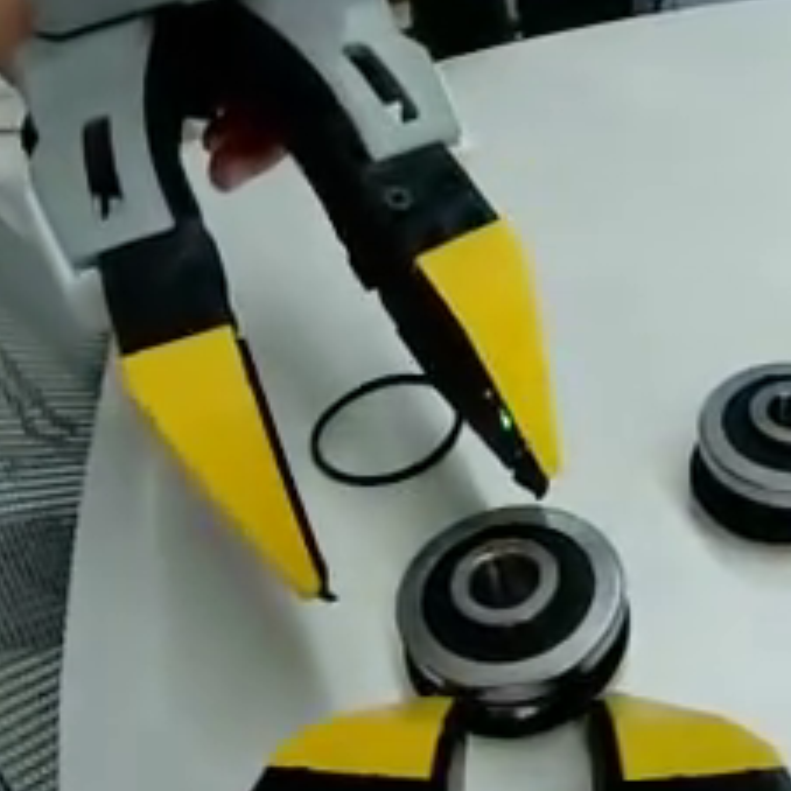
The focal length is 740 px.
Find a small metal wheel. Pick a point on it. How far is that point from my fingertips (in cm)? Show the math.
Where the fingertips would meet: at (524, 694), depth: about 12.5 cm
Small metal wheel: at (516, 596), depth: about 12.7 cm
Forward = object depth - fingertip depth = 12.7 - 12.5 = 0.2 cm
Right of the fingertips: about -0.2 cm
Down from the fingertips: about -1.9 cm
Total distance = sqrt(forward^2 + right^2 + down^2) = sqrt(0.2^2 + (-0.2)^2 + (-1.9)^2) = 1.9 cm
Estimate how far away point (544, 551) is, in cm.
13.1
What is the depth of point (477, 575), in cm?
13.1
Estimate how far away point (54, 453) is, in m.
0.22
